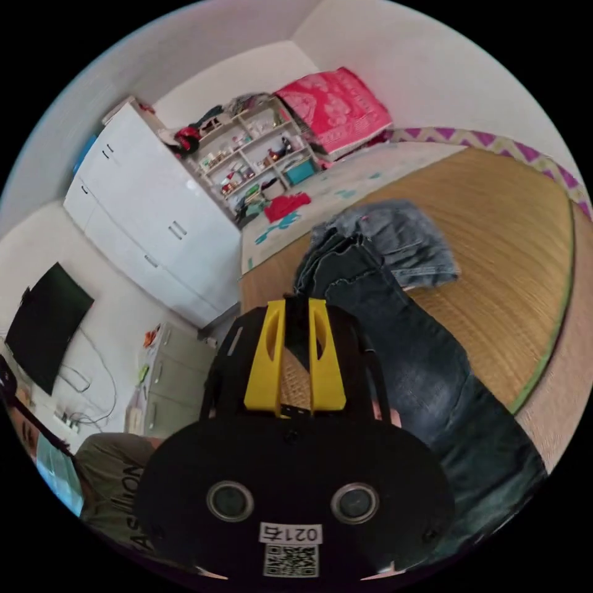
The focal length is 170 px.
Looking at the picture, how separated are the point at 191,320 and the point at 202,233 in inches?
59.08

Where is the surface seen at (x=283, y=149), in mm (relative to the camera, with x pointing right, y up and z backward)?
(-241, 2405, -2070)

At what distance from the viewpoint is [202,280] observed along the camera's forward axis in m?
2.26

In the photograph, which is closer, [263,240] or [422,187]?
[422,187]

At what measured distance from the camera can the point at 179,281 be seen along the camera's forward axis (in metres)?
2.14

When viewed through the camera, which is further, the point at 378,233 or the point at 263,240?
the point at 263,240

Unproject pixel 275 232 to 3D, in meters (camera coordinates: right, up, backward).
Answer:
(-0.195, 0.617, -1.407)

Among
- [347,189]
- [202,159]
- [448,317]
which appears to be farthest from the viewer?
[202,159]

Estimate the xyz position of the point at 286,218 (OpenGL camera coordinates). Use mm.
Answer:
(-116, 798, -1509)

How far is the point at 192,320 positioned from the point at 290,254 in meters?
2.44

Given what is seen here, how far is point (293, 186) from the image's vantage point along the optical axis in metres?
2.30

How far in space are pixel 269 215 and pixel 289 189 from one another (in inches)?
36.33

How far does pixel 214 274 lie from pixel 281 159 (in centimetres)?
197.7

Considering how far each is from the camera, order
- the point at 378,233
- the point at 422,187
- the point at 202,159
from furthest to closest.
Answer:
the point at 202,159, the point at 422,187, the point at 378,233

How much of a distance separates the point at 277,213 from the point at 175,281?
5.607ft

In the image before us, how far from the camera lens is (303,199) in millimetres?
1567

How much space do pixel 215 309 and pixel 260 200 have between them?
1.86 m

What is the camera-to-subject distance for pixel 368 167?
4.614 feet

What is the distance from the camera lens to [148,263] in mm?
1807

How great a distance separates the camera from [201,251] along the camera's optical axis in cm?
201.0

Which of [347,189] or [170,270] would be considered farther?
[170,270]

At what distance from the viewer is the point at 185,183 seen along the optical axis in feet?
4.82

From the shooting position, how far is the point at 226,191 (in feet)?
7.37
